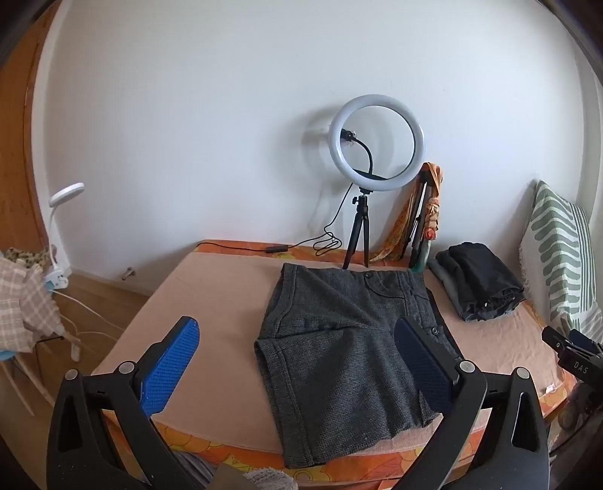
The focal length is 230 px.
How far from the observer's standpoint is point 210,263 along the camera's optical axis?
62.9 cm

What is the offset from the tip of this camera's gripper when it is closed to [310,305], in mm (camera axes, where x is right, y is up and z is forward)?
(29, -80, 342)

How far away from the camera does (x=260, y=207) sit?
70.5 centimetres

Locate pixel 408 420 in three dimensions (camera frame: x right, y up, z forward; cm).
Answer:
(16.0, -24.3, 23.4)

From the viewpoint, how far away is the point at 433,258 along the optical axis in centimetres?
71.4

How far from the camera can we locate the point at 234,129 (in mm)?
595

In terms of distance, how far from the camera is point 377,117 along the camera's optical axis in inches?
21.18

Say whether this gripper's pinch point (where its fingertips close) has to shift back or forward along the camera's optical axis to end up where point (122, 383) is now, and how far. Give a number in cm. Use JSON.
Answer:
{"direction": "back", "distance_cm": 7.8}

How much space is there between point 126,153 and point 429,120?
3.390ft

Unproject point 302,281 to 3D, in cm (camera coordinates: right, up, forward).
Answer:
(1.2, -7.3, 53.4)

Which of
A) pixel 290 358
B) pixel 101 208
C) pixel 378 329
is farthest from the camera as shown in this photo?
pixel 101 208

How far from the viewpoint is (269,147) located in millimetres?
615

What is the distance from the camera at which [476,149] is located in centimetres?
52.3

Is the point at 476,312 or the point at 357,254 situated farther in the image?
the point at 357,254

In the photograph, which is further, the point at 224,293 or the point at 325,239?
the point at 325,239

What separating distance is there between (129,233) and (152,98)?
1.839 ft

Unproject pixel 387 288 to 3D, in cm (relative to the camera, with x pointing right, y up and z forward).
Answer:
(21.6, -9.3, 52.0)

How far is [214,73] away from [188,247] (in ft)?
2.01

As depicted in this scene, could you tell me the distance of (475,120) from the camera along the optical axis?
1.563ft

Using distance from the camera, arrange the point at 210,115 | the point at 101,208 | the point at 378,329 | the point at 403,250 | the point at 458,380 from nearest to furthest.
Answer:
the point at 458,380
the point at 378,329
the point at 210,115
the point at 403,250
the point at 101,208

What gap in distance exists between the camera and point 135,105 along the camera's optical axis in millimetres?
550

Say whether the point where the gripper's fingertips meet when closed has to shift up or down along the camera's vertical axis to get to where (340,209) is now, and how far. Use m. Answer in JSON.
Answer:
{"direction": "up", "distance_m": 0.157}

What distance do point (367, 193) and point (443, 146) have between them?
30.9cm

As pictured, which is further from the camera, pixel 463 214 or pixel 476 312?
pixel 463 214

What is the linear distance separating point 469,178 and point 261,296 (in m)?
0.72

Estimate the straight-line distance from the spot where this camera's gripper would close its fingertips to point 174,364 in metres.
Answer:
0.07

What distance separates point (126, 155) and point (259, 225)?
59.9 cm
